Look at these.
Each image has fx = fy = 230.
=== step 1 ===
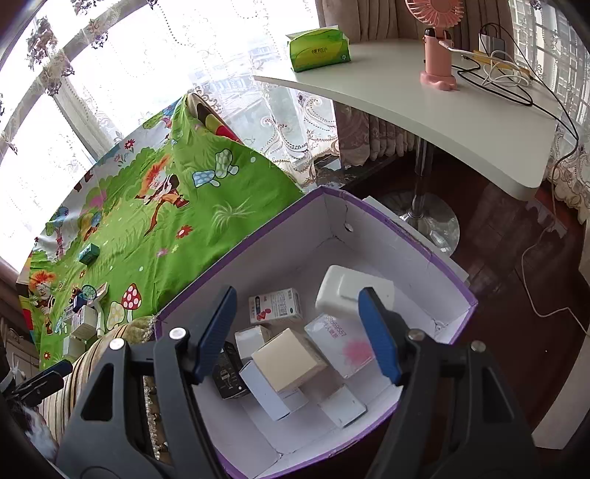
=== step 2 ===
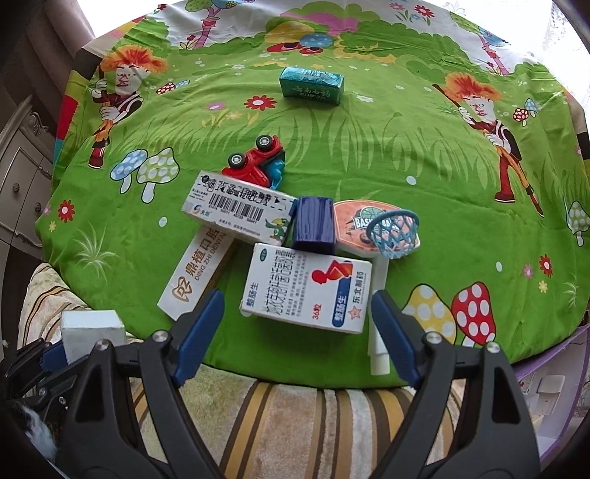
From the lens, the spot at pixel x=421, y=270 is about 15.6 cm away.
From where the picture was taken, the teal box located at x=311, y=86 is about 21.4 cm away.
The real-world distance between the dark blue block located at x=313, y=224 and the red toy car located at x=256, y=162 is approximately 7.5 cm.
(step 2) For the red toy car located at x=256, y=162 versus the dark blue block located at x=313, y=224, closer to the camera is the dark blue block.
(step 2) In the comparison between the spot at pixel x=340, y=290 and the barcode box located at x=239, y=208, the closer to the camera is the spot at pixel x=340, y=290.
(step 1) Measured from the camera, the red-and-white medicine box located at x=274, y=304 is 29.4 cm away.
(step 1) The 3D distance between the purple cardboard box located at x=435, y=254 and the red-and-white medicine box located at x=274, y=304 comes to 21.0 cm.
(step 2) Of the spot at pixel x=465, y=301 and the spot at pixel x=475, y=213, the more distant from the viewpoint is the spot at pixel x=475, y=213.
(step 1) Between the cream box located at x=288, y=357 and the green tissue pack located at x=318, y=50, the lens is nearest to the cream box.
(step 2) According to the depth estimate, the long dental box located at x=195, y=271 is 14.8 cm from the camera.
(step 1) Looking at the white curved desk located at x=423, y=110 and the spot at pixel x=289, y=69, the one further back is the spot at pixel x=289, y=69.
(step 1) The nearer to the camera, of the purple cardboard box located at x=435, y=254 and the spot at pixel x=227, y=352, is the purple cardboard box located at x=435, y=254.
